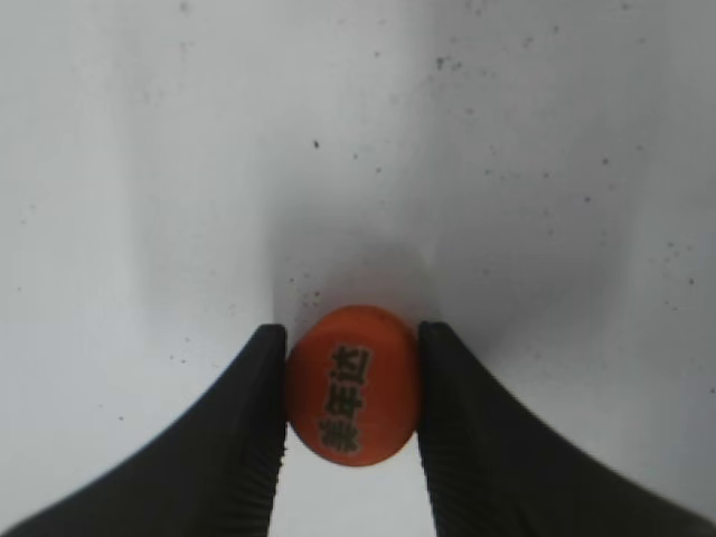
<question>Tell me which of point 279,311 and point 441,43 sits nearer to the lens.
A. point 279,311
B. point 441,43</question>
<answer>B</answer>
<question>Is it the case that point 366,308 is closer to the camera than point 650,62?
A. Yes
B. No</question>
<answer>B</answer>
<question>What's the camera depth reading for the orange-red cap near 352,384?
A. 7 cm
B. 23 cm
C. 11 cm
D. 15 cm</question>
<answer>C</answer>
